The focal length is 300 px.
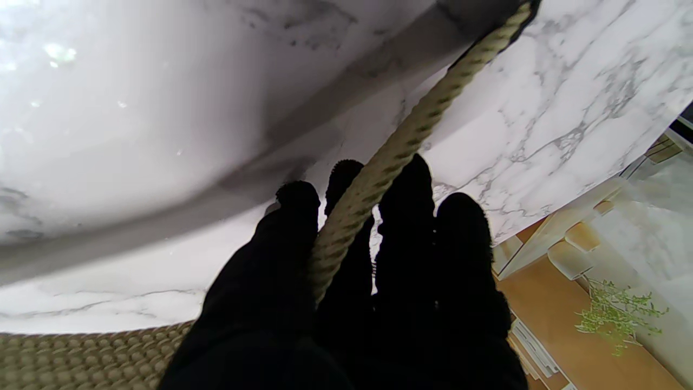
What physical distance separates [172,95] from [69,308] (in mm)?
116

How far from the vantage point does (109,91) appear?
2.84 inches

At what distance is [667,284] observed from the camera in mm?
572

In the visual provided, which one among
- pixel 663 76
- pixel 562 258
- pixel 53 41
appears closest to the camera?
pixel 53 41

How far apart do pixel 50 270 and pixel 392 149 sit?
0.132m

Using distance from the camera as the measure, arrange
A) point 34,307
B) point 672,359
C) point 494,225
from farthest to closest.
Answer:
point 672,359 > point 494,225 > point 34,307

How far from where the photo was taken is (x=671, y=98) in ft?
0.857

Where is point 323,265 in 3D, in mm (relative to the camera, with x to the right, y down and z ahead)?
(-6, 19, 98)

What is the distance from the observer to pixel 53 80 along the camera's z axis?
66 millimetres

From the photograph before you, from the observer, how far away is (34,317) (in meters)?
0.124

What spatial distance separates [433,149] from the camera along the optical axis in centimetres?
15.7

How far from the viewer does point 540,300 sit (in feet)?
2.010

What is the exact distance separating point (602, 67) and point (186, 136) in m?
0.220

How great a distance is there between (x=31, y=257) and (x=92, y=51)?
0.080 metres

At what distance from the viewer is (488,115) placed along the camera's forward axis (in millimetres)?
154

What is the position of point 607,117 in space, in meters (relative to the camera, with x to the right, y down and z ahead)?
(0.207, -0.070, 0.227)

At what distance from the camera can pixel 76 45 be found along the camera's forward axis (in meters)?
0.063

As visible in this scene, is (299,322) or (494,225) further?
(494,225)

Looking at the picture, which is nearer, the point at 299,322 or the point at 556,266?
the point at 299,322

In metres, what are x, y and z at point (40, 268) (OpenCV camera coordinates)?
(-0.108, 0.022, 0.105)

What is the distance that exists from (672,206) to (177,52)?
0.910 m

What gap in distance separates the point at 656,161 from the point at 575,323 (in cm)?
42.0
